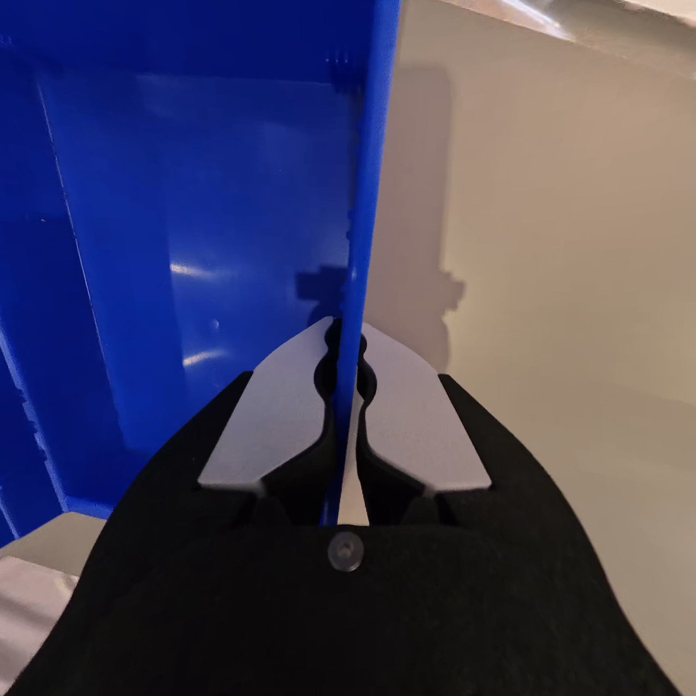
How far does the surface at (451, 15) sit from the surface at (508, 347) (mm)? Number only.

159

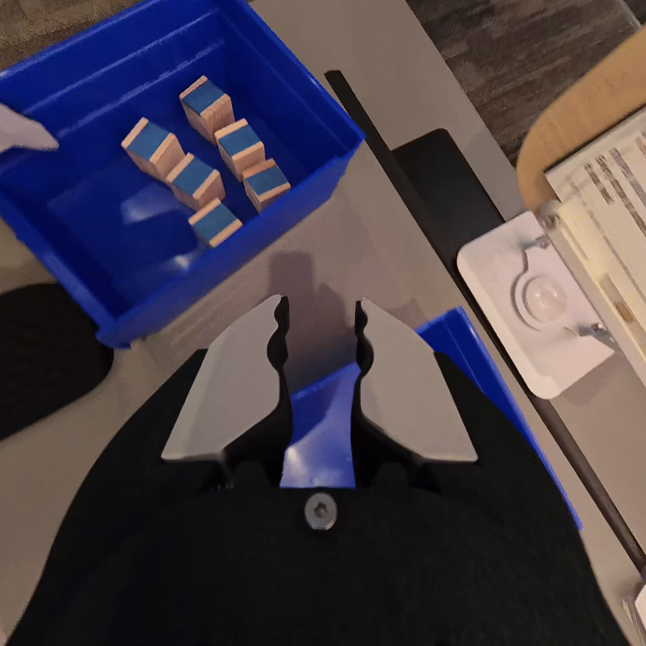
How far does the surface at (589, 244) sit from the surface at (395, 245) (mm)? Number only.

183

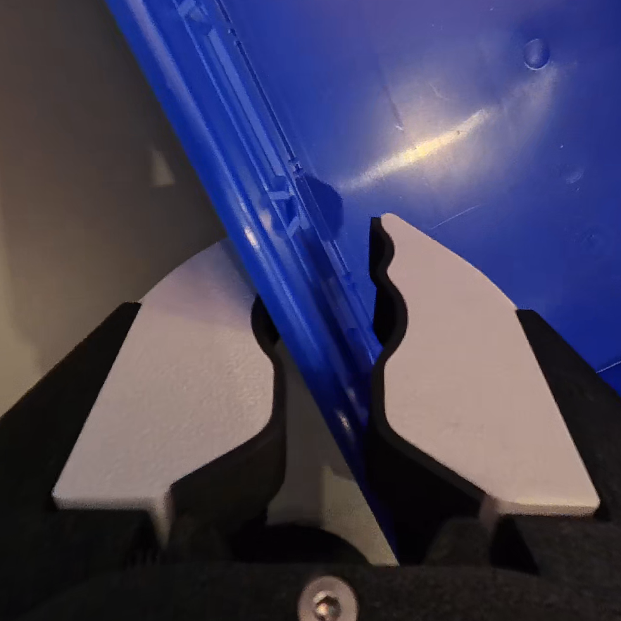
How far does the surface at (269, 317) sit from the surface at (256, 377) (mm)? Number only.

20

